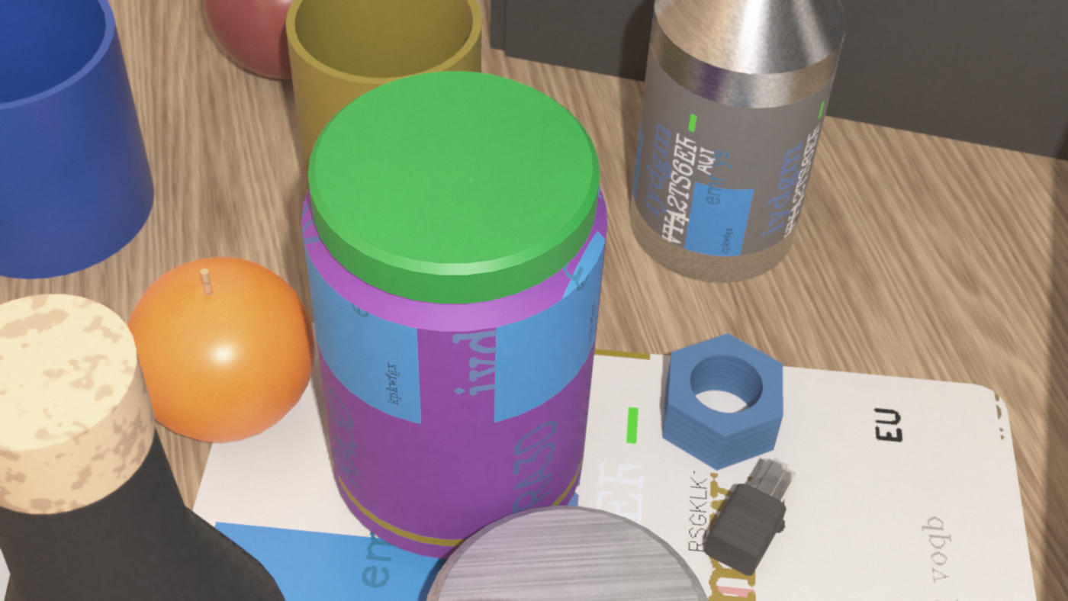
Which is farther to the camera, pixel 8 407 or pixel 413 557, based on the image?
pixel 413 557

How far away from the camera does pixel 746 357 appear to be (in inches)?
19.43

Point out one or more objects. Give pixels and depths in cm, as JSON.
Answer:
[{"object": "jar", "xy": [454, 302], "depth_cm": 36.5}]

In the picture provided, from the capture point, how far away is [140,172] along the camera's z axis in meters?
0.541

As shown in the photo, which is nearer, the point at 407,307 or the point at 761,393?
the point at 407,307

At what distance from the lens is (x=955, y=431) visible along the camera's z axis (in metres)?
0.501

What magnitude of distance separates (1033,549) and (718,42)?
0.196m

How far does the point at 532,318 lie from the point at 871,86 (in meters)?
0.274

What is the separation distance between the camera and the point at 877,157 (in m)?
0.592

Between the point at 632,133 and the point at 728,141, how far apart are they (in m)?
0.111

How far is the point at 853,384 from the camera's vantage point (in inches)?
20.20

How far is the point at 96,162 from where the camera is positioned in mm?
510

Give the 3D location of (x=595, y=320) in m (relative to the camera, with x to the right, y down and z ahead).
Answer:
(0.018, 0.006, 0.413)

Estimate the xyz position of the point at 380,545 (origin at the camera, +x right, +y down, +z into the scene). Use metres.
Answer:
(-0.050, 0.079, 0.464)

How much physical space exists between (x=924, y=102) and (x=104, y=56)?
32.3cm

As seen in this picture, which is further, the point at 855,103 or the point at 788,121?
the point at 855,103

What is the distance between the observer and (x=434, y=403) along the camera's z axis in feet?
1.287

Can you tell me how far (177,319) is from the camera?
1.479 feet
